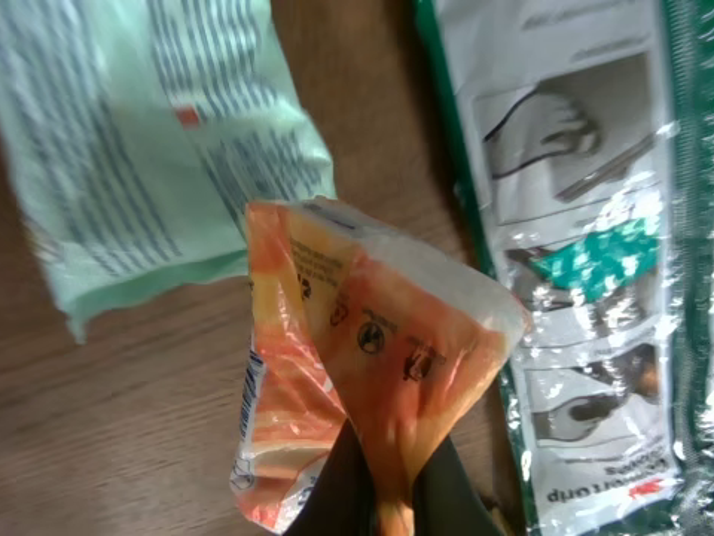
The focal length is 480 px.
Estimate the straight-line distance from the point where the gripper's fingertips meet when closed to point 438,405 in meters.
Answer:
0.024

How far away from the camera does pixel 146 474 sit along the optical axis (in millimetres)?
180

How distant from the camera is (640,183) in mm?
141

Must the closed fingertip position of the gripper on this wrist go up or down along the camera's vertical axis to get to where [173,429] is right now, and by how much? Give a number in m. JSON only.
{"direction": "down", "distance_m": 0.023}

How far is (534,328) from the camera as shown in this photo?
0.519 ft

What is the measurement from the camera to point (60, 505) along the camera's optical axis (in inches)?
7.10

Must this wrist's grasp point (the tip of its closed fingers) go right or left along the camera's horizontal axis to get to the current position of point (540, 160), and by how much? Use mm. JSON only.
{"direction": "right", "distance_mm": 47}

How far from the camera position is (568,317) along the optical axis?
0.156m

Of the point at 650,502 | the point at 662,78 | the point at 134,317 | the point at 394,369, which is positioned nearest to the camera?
the point at 394,369

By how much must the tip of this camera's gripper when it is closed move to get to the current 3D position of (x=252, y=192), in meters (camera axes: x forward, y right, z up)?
(0.024, -0.032, 0.052)

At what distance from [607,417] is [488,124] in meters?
0.119

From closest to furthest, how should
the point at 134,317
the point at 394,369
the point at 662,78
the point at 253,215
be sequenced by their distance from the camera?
the point at 394,369 < the point at 253,215 < the point at 662,78 < the point at 134,317

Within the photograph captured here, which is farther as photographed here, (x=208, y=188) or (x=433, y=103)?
(x=433, y=103)

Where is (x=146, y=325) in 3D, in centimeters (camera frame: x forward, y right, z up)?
(16.3, -6.8, -1.9)

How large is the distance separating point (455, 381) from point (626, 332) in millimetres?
116

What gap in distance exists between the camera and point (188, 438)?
6.97 inches

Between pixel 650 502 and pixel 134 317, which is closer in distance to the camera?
pixel 134 317

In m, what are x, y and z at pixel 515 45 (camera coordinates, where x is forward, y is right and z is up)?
(0.130, 0.044, 0.062)

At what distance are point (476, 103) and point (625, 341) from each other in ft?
0.321

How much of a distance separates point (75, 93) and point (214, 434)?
12.0 cm

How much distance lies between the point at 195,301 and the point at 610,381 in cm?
14.7

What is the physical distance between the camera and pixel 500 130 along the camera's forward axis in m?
0.136

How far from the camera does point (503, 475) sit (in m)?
0.195

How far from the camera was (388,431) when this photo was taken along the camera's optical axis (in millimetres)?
77

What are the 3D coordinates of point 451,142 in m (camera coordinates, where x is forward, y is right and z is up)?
(0.145, 0.029, 0.038)

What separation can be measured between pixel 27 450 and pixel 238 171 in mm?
131

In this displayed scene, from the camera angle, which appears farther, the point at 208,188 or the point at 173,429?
the point at 173,429
